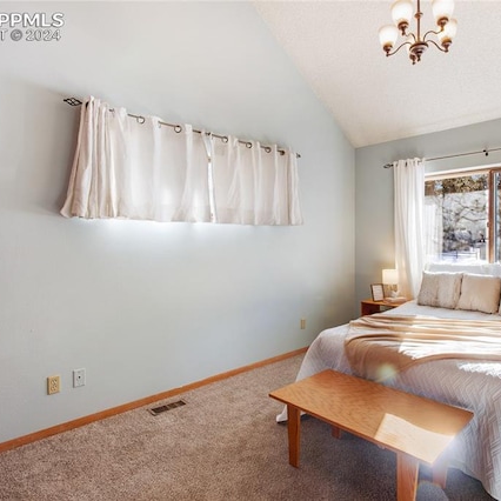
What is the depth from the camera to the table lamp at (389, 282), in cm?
414.8
